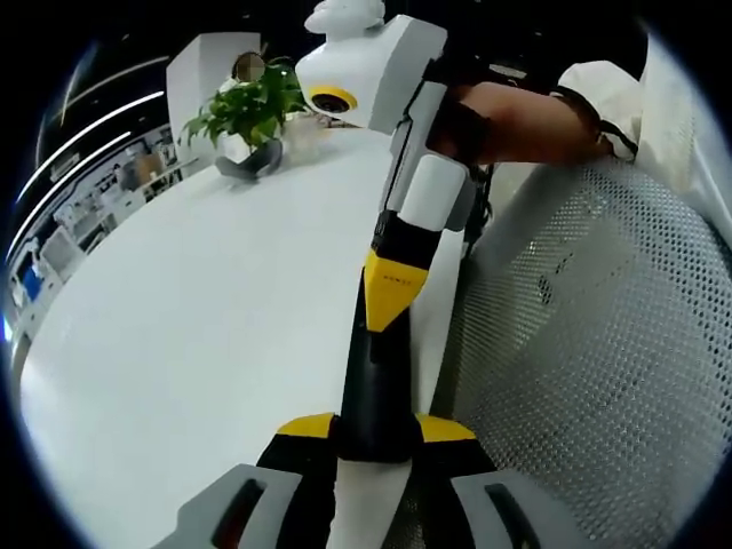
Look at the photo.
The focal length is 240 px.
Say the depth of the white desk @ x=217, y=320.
17.7 cm

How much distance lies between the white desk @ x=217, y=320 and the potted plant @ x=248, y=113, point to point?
54.2 cm

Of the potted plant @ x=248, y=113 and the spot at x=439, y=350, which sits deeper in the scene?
The potted plant @ x=248, y=113

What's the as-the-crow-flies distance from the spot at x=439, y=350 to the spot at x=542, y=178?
15.7 cm

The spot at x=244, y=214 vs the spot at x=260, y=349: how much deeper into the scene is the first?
17.0 cm

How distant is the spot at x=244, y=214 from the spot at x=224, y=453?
34.3 cm

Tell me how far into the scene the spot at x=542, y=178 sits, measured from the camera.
14.2 cm

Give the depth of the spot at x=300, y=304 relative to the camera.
19.2 cm

